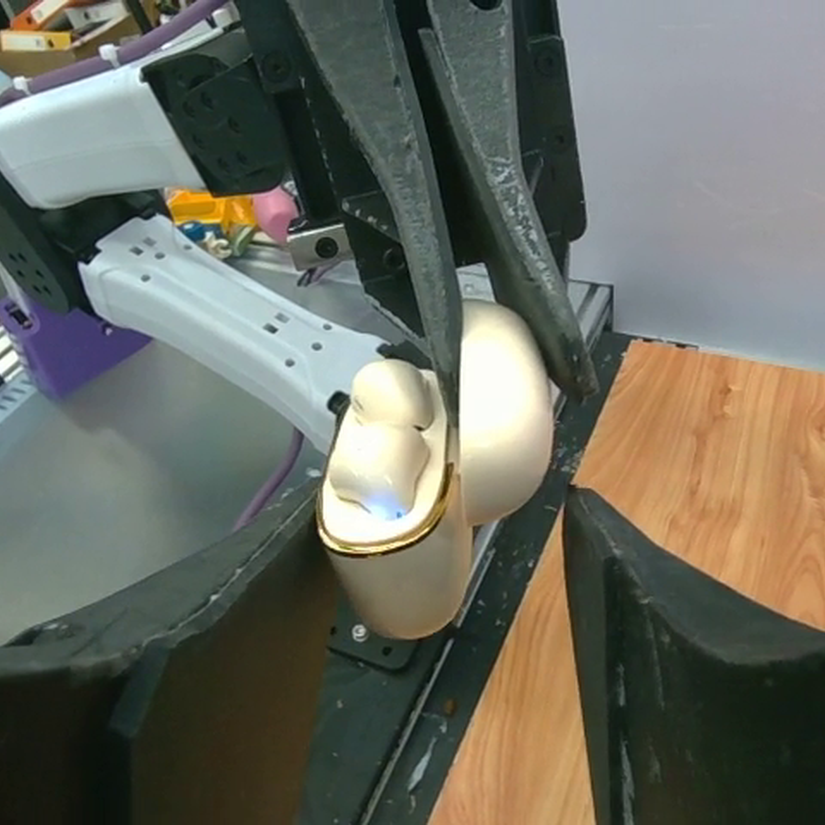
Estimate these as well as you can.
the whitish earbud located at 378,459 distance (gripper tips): 37 millimetres
